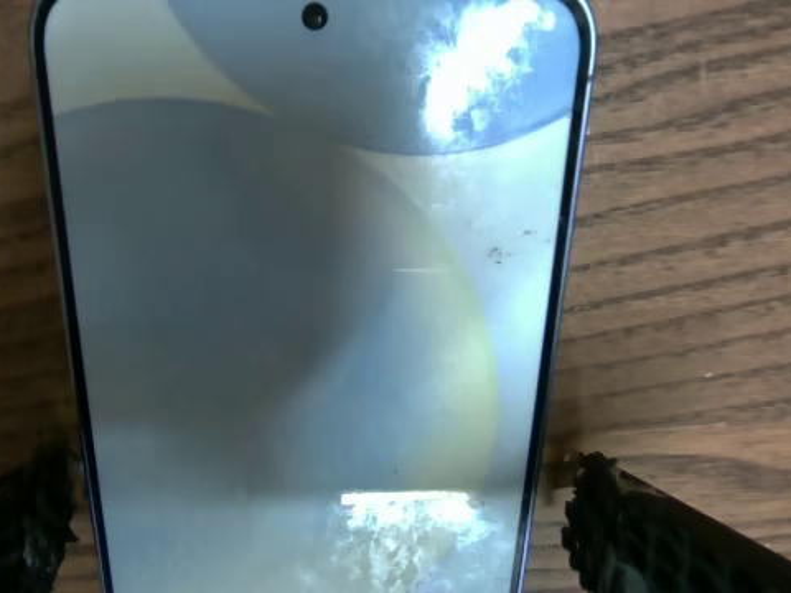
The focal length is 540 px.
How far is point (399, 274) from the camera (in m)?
0.083
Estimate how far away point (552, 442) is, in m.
0.099
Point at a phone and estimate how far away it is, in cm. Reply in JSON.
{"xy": [313, 155], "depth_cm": 7.7}
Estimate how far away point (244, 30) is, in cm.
7.2
